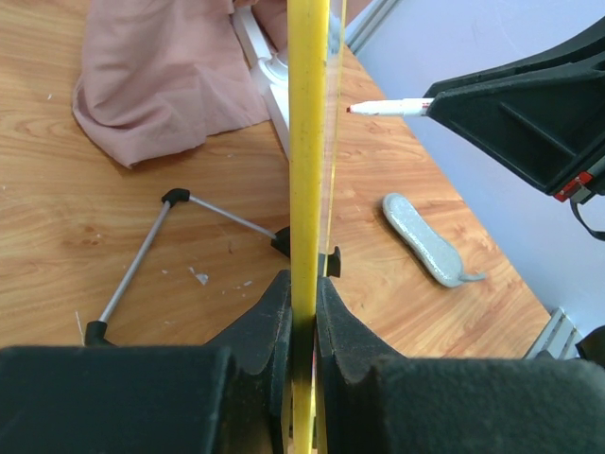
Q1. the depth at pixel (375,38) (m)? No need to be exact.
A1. Roughly 0.95 m.

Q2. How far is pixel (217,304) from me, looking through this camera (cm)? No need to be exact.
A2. Pixel (217,304) sits about 31 cm away.

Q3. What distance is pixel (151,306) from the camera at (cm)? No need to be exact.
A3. That's 28 cm.

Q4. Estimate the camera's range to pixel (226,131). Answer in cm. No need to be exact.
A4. Roughly 44 cm from the viewpoint.

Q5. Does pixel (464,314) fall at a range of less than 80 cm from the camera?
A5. Yes.

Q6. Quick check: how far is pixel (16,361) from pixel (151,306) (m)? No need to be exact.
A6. approx 0.26 m

